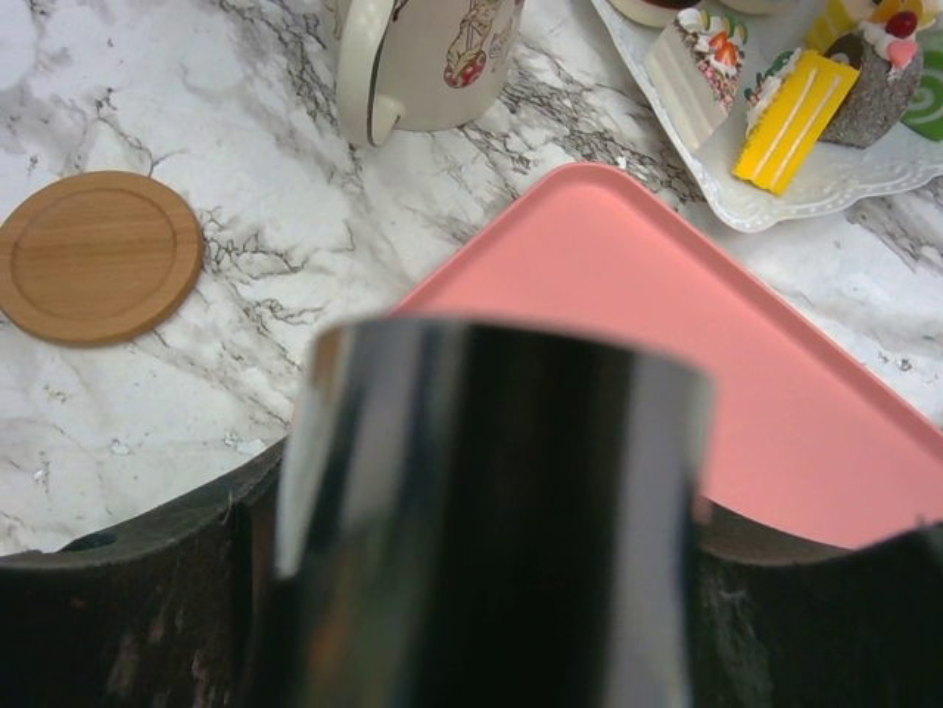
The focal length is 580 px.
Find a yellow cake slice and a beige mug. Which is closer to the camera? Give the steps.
Yellow cake slice: pixel (797, 96), depth ≈ 30.8 cm
Beige mug: pixel (423, 65), depth ≈ 27.2 cm
Compare the depths: 27.2 < 30.8
Closer: beige mug
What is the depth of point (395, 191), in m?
0.30
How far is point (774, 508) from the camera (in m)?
0.26
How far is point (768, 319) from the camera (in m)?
0.30
